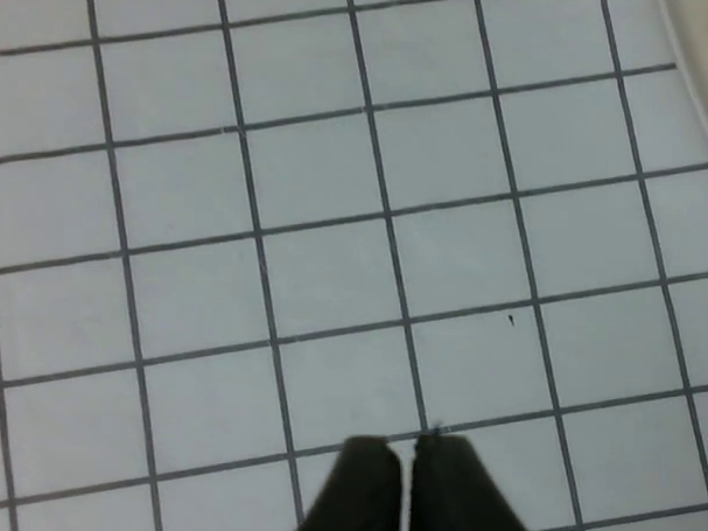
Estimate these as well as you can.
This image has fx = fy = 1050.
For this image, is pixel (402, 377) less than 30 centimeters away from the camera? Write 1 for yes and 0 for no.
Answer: 0
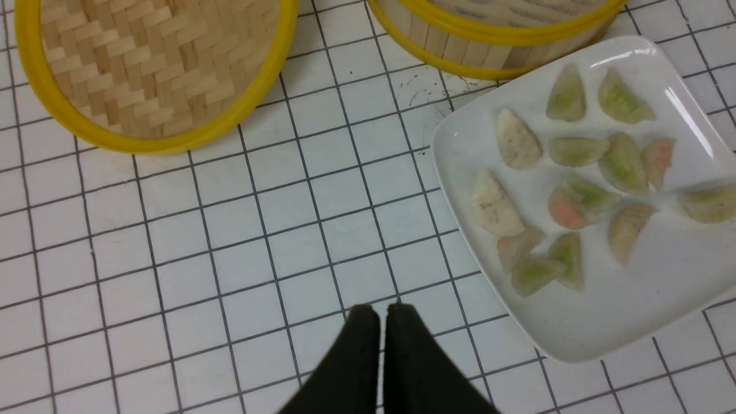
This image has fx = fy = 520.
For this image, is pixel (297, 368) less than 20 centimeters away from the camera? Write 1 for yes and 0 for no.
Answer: 0
